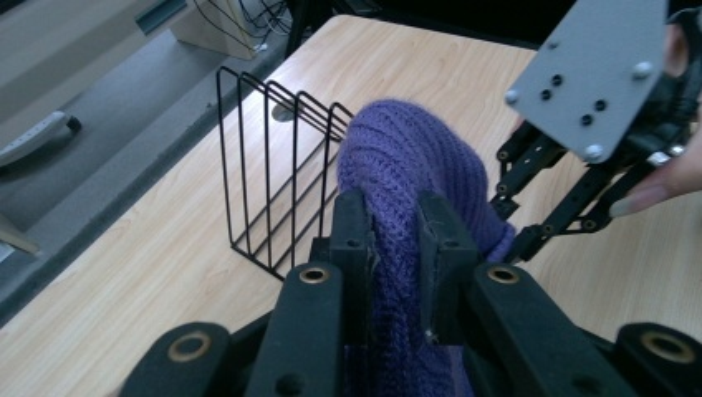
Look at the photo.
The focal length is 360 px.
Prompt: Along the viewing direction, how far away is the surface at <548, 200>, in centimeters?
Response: Estimated at 37.5 cm.

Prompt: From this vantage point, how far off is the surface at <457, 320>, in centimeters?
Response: I'd estimate 8.1 cm.

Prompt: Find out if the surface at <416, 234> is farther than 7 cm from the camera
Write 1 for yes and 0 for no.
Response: 1

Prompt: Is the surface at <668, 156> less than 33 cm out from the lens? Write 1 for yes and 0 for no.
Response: 1

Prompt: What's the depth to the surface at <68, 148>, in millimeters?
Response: I'd say 1511 mm.

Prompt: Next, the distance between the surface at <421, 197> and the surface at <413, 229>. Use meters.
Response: Around 0.010 m.

